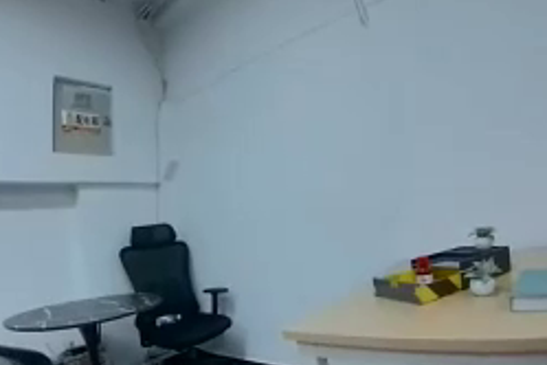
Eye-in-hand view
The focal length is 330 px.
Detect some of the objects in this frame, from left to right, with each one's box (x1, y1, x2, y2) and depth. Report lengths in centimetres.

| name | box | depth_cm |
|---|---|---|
| yellow black box | [373, 268, 466, 303] | 85.5 |
| black storage box | [428, 246, 512, 277] | 99.0 |

